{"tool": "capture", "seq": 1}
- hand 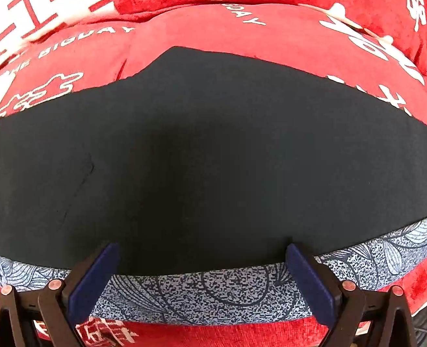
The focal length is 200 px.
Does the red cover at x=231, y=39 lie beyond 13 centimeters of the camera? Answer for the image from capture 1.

yes

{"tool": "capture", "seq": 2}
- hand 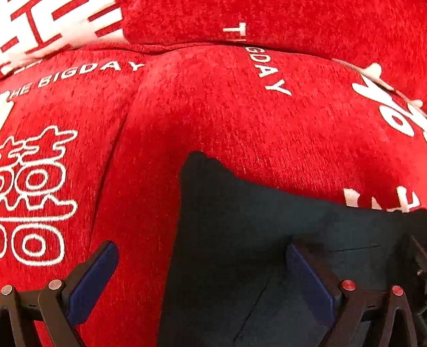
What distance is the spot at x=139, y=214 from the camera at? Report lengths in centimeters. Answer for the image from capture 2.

around 16.3 centimeters

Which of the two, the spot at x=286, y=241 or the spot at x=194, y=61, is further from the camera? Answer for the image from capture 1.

the spot at x=194, y=61

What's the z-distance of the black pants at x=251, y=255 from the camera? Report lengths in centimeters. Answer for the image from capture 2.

around 10.6 centimeters

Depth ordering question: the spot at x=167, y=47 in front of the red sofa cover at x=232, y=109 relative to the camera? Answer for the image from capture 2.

no

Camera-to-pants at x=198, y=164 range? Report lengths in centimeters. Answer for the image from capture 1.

around 12.2 centimeters

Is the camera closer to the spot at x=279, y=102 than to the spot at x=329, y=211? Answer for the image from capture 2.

no

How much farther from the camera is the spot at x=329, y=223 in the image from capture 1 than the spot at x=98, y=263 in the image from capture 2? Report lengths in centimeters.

3.2 centimeters

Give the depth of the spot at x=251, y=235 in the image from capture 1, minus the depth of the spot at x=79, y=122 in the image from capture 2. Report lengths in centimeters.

-9.4 centimeters

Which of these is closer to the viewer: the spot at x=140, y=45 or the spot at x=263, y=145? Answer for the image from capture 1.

the spot at x=263, y=145

